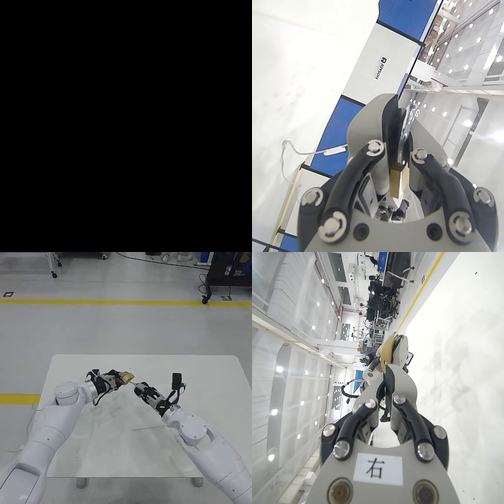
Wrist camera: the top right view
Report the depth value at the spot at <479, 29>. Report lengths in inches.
264.3 in
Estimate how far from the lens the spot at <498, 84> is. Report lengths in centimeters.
577.0 cm
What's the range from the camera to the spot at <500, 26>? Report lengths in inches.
223.4 in
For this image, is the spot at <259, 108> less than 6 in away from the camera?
no
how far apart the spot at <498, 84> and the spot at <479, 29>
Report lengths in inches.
114.1 in
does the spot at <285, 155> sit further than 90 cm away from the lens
no
